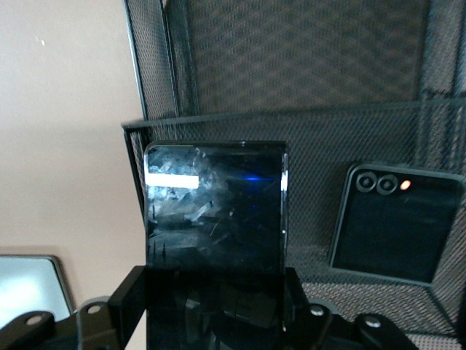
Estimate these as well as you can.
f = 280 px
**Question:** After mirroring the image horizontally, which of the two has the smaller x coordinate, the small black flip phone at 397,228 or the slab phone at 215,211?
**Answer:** the small black flip phone

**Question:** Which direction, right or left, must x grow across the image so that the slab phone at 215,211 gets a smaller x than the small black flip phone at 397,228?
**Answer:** right

